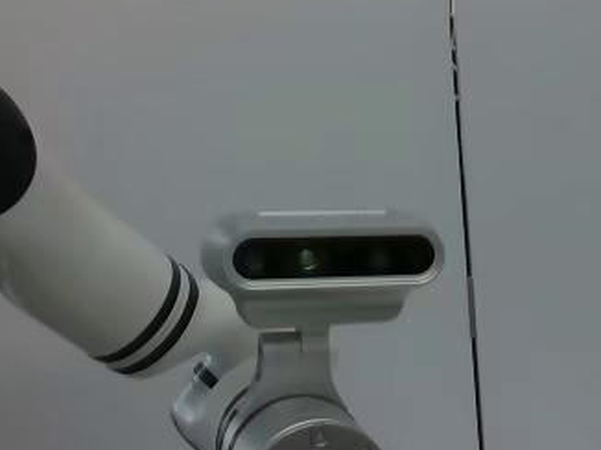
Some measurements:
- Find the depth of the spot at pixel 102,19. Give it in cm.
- ~84.2cm
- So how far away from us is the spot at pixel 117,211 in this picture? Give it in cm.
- ~84.2cm
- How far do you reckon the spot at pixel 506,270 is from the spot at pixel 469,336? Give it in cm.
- ~5.7cm
